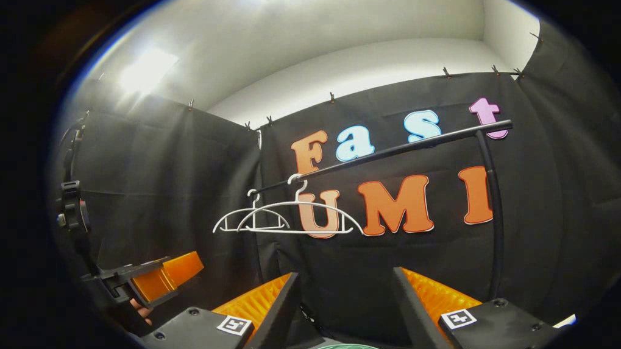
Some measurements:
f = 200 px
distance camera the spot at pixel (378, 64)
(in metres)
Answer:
1.46 meters
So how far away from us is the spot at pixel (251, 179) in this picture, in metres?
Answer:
1.29 meters
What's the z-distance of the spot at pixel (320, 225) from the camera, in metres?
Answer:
1.10 meters
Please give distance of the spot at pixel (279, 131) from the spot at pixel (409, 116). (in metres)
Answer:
0.90 meters
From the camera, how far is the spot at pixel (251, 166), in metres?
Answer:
1.32 meters
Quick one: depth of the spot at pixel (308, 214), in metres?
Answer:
1.16 meters
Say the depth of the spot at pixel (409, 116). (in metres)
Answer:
0.90 meters
